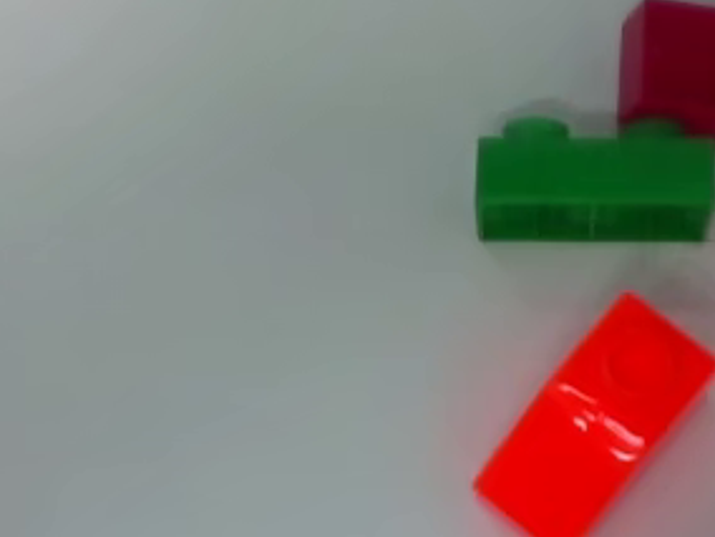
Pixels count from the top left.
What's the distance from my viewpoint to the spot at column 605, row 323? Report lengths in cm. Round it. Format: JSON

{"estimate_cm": 19}

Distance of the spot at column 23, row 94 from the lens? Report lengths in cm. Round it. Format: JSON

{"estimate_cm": 23}

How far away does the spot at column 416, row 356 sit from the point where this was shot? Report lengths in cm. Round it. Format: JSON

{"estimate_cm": 21}

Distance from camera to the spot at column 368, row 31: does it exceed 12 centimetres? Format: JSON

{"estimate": true}

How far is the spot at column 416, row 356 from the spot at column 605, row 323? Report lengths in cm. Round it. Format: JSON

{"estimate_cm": 3}

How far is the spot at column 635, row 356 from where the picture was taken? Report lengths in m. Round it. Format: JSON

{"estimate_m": 0.19}

